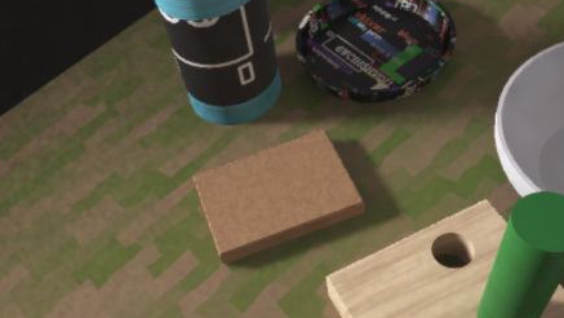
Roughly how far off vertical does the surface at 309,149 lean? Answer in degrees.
90 deg
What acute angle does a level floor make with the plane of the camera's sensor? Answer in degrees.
39 deg
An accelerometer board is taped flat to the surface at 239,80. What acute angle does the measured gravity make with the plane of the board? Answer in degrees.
0 deg
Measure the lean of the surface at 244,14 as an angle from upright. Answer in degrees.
0 deg
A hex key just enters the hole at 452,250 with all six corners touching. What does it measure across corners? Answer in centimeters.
1.7 cm
